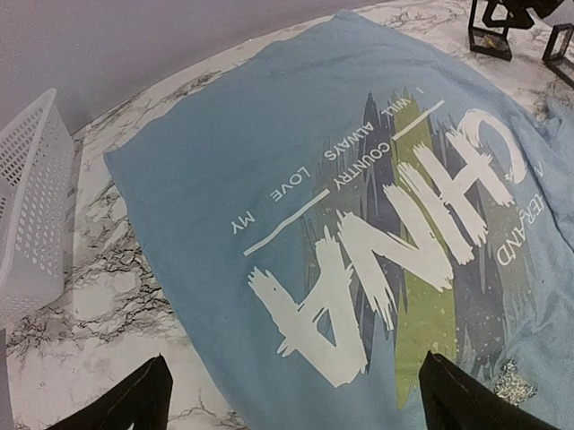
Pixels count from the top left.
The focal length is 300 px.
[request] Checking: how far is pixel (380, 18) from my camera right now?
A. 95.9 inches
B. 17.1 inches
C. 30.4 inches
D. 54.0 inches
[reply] B
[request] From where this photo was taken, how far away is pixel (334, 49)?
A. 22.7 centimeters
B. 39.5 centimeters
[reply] B
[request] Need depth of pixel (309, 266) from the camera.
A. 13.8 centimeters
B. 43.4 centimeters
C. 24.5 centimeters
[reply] C
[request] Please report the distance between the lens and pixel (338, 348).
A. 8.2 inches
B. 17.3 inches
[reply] A
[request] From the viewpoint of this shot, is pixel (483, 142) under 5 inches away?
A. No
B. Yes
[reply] A
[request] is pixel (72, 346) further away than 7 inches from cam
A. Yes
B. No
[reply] A
